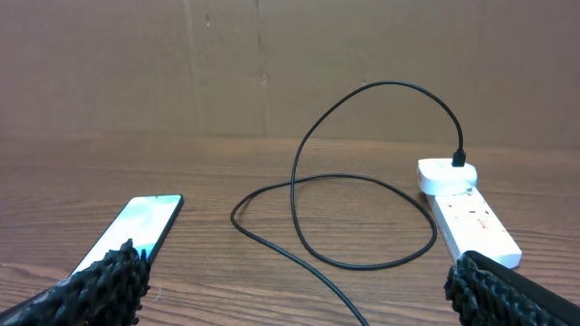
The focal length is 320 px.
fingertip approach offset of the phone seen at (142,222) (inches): 9.7
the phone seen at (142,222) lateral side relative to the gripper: left
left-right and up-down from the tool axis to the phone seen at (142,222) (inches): left by 8.2; down by 6.9
